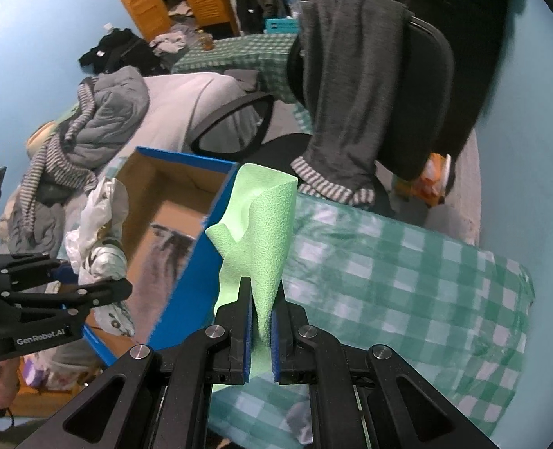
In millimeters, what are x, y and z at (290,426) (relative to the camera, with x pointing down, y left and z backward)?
(263, -25, -233)

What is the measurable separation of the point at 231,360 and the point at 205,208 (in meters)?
0.354

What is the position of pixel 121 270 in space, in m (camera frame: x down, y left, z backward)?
(0.035, 0.115, -0.152)

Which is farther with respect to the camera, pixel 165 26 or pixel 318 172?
pixel 165 26

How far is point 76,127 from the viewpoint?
80.2 cm

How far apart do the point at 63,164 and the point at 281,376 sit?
1266 mm

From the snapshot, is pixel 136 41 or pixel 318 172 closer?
pixel 318 172

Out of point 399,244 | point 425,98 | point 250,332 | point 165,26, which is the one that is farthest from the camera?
point 165,26

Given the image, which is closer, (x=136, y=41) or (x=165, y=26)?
(x=136, y=41)

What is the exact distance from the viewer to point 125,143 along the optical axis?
97.7 centimetres

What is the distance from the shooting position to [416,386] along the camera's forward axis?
0.164 ft

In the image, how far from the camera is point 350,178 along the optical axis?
58.9cm

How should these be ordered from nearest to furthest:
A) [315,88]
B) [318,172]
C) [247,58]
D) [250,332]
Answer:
[250,332] → [315,88] → [318,172] → [247,58]

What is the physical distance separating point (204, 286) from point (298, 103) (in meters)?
1.477

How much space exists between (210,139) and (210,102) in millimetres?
189

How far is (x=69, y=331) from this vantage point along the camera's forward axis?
0.087m

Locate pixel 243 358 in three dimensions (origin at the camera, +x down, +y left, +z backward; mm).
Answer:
(43, 10, -68)

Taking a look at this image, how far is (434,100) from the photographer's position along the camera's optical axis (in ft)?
1.043

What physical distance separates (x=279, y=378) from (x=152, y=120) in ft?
4.100

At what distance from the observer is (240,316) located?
8.7 centimetres

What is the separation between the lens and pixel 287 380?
6.6 cm

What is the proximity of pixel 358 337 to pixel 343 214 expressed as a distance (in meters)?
0.176

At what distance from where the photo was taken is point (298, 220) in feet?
1.171
